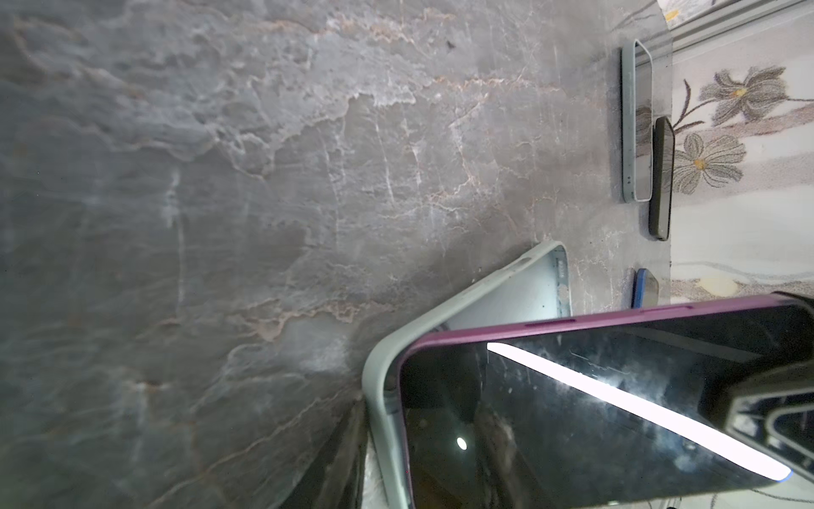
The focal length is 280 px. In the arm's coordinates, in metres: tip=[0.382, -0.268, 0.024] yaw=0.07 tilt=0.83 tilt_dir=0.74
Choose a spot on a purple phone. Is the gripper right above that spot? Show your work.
Purple phone: pixel (595, 419)
Spot straight below the gripper: (410, 412)
Error right in the picture ≈ 0.052 m
Error up in the picture ≈ -0.005 m
Picture right, in the arm's axes = (cos(yaw), sin(yaw)) = (cos(0.07), sin(0.07)) = (0.998, 0.070)
Picture up, in the arm's axes = (-sin(yaw), cos(yaw)) = (-0.070, 0.998)
Move = error right × picture right + error up × picture up = 0.052 × (0.998, 0.070) + (-0.005) × (-0.070, 0.998) = (0.052, -0.001) m
New position = tip + move = (0.382, -0.268) + (0.052, -0.001) = (0.434, -0.269) m
Length of the move = √(0.052² + (-0.001)²) = 0.052 m
Lined up (within 0.02 m)? 0.052 ≥ 0.02, so no
